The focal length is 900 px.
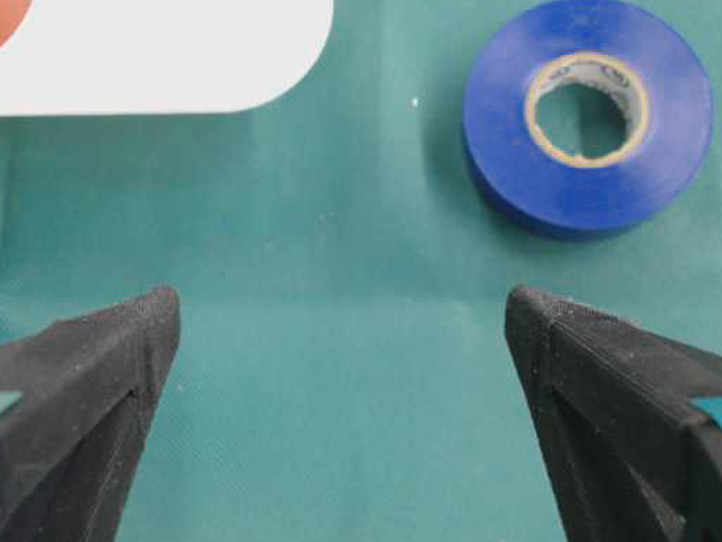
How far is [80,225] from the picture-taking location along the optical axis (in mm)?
292

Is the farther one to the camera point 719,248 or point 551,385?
point 719,248

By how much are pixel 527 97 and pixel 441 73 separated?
0.03 meters

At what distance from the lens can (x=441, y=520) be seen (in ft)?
0.89

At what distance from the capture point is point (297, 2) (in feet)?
0.86

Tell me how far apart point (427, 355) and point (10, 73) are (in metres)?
0.17

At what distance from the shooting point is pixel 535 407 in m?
0.15

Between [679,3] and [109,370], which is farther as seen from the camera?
[679,3]

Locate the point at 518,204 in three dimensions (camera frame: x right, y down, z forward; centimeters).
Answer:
(4.7, -2.0, 27.1)

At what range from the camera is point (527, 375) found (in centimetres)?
15.2

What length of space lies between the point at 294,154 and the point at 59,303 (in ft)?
0.30

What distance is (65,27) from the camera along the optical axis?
0.30 meters

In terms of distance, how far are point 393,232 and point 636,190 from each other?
75mm

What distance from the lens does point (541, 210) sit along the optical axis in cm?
27.0

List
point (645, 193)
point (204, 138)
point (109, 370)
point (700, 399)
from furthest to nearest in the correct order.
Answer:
1. point (204, 138)
2. point (645, 193)
3. point (109, 370)
4. point (700, 399)

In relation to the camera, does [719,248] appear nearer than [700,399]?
No

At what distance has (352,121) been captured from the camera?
0.971 feet

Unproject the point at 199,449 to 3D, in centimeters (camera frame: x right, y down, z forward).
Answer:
(-5.1, 5.6, 27.8)

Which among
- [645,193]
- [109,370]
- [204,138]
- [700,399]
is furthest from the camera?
[204,138]

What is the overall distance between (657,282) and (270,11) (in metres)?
0.15

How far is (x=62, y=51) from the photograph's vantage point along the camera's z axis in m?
0.30

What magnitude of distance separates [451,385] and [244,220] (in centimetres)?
8.5

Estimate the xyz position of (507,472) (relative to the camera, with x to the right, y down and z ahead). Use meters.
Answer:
(0.044, 0.061, 0.273)
